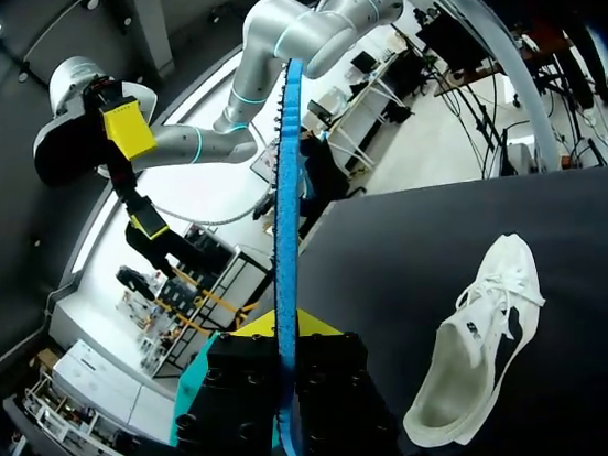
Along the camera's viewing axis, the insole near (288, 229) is 63 mm out.
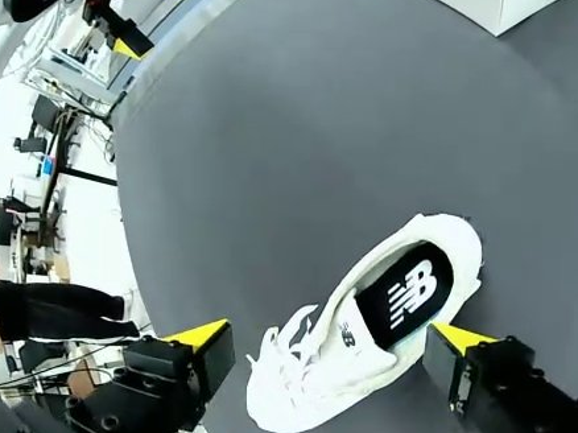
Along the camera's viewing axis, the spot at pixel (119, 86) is 816 mm out.
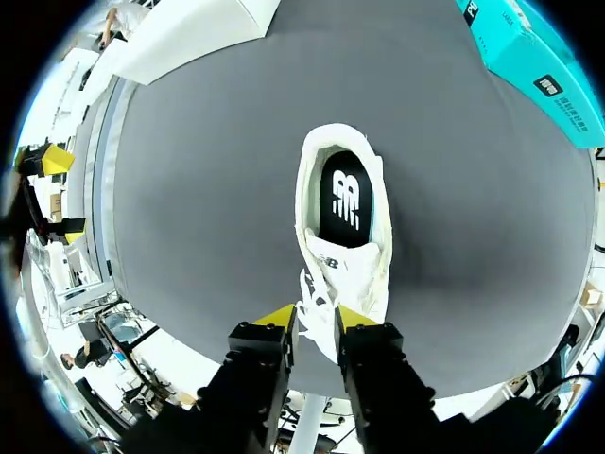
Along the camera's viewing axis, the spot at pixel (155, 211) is 306 mm out.
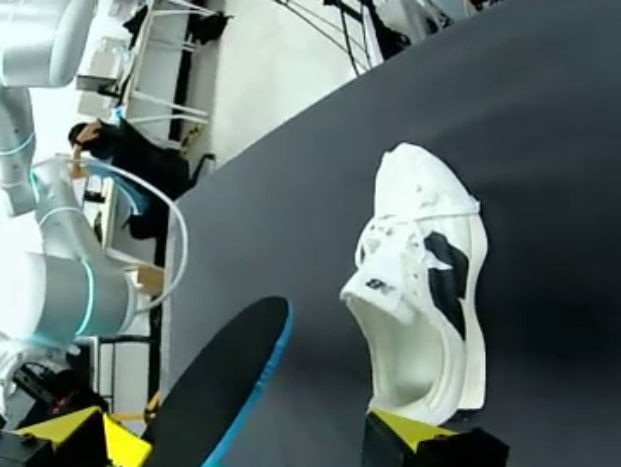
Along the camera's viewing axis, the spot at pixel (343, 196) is 514 mm out.
